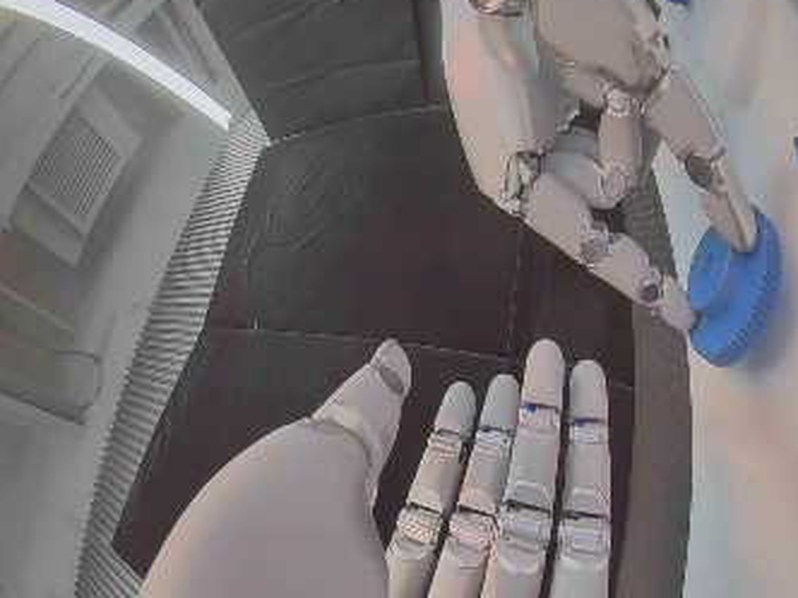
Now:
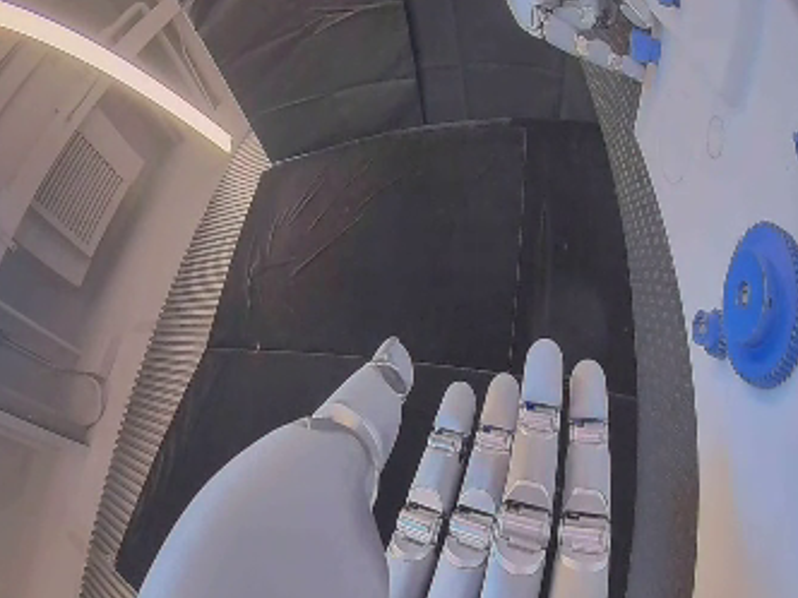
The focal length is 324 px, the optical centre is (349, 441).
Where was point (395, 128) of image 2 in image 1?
[397, 109]
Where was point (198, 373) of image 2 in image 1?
[195, 351]
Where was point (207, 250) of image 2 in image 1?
[205, 228]
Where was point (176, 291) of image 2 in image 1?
[173, 269]
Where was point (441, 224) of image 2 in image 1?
[441, 208]
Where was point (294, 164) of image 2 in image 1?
[294, 142]
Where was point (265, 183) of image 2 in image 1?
[264, 161]
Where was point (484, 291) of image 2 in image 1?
[484, 277]
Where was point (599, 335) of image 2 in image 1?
[598, 325]
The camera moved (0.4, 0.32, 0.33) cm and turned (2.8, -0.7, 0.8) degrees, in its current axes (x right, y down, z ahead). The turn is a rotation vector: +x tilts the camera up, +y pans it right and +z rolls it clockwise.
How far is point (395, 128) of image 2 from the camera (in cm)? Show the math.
Match in image 1: (397, 109)
Lens distortion: too large to triangulate
Depth: about 93.0 cm
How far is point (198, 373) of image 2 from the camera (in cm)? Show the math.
Match in image 1: (195, 351)
Lens distortion: too large to triangulate
Depth: about 120.3 cm
